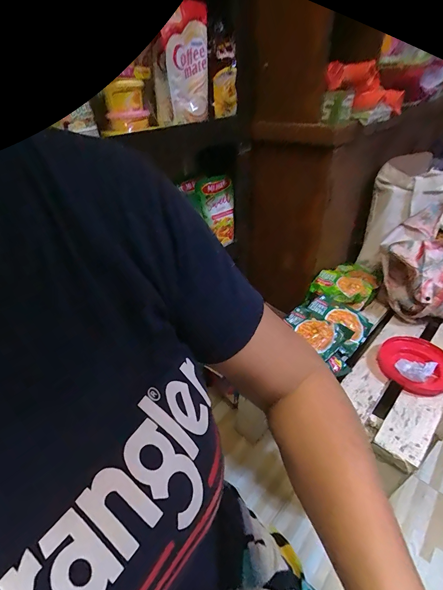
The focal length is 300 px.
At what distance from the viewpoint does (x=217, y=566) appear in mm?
268

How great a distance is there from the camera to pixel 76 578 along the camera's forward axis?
13.3 cm

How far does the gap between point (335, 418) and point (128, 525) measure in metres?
0.164

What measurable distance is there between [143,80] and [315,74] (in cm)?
36.5

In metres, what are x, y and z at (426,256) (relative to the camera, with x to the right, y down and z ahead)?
(0.491, -0.092, 0.728)

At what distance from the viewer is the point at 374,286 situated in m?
0.803

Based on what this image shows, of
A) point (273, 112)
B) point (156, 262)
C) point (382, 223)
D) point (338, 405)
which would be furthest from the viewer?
point (382, 223)

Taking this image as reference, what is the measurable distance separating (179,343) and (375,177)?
91.8 cm

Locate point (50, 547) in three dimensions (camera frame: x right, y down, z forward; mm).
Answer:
(-77, 114, 137)

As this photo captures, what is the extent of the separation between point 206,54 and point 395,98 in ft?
1.585

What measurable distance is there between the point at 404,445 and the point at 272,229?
565 mm

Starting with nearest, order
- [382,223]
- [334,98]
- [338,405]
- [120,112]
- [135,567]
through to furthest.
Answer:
1. [135,567]
2. [338,405]
3. [120,112]
4. [334,98]
5. [382,223]

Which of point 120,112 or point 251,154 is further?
point 251,154

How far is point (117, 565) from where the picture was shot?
139 millimetres

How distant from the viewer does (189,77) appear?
57.1 cm

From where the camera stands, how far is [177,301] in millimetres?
201

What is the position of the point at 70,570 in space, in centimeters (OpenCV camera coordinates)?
(-6.7, 12.1, 13.4)

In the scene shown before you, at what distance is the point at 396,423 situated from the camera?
22.16 inches

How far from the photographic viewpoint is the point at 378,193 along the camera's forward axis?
2.835 ft

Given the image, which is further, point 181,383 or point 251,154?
point 251,154

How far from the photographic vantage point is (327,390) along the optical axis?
0.257 meters

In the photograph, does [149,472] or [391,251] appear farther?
[391,251]

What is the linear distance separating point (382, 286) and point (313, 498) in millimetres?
707
